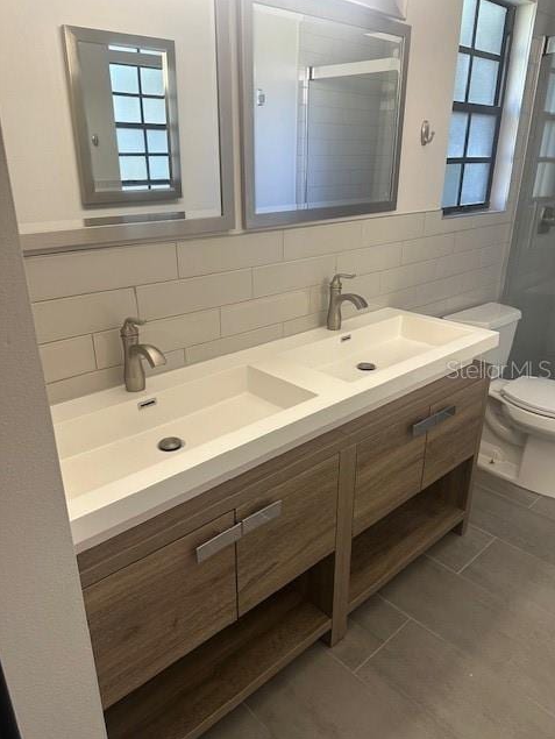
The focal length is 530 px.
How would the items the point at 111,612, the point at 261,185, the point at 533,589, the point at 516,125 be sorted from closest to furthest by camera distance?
the point at 111,612
the point at 261,185
the point at 533,589
the point at 516,125

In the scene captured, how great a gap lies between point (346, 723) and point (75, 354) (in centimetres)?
124

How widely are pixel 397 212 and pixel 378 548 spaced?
1289 millimetres

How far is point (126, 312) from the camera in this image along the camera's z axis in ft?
4.60

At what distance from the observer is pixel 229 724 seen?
1.48 m

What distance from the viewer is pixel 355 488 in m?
1.53

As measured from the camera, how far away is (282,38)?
60.3 inches

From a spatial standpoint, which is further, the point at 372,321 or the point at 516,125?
the point at 516,125

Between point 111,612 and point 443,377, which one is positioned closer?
point 111,612

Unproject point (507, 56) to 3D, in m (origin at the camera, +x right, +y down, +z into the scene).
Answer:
(1.11, -1.51, 2.58)

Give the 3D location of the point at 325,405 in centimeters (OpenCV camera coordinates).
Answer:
(12, 9, 130)

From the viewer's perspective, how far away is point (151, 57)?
4.15 ft

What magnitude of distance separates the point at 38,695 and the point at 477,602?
1554 mm

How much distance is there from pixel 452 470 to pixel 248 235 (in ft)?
4.04

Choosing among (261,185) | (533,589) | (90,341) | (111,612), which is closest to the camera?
(111,612)

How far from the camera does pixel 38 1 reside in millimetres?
1070

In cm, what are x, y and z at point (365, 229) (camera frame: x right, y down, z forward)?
(33, -52, 201)

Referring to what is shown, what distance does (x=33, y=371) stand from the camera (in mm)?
648

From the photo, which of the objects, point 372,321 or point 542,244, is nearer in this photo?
point 372,321

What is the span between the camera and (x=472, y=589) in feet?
6.35

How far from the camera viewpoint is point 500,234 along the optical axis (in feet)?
9.22

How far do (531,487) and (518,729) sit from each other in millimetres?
1246

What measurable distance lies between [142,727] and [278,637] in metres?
0.43
